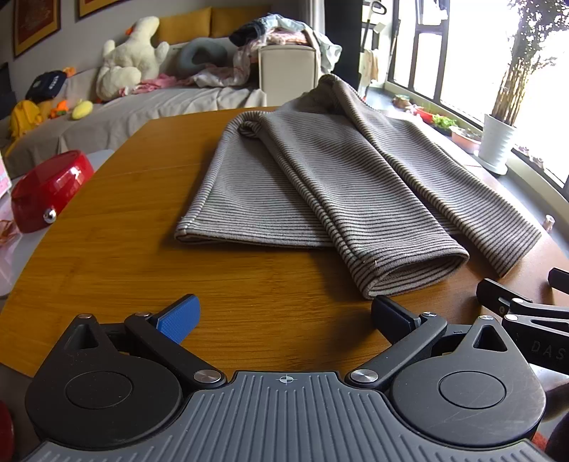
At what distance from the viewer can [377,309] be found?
0.137 metres

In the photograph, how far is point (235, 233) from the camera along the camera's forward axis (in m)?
0.192

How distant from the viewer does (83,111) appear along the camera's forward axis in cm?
105.3

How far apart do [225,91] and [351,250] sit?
109.2 cm

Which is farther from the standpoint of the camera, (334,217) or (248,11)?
(248,11)

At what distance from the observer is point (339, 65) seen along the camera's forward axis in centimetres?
134.2

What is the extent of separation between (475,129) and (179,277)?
270.8 cm

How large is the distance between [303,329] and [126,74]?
175.5 cm

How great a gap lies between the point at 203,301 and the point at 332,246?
9.8 centimetres

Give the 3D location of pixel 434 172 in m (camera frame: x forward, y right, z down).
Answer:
(0.265, 0.170, -0.073)

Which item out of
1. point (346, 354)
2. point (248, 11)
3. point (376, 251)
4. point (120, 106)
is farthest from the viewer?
point (248, 11)

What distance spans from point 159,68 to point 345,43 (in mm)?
1117

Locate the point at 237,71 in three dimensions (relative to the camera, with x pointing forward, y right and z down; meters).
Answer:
(1.003, -0.214, -0.726)

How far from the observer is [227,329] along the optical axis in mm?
142

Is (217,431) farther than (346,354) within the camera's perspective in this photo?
No

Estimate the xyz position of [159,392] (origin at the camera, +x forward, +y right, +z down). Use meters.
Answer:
(0.051, -0.031, 0.038)

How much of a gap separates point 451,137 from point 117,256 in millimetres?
2687

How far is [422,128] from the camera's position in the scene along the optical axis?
0.442 meters

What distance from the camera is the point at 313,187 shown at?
0.225 m

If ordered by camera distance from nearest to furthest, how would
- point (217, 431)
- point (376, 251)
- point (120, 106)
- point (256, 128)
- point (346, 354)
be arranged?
1. point (217, 431)
2. point (346, 354)
3. point (376, 251)
4. point (256, 128)
5. point (120, 106)

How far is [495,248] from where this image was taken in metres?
0.170

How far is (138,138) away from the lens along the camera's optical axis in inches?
15.73

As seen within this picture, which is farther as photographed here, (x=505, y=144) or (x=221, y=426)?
(x=505, y=144)
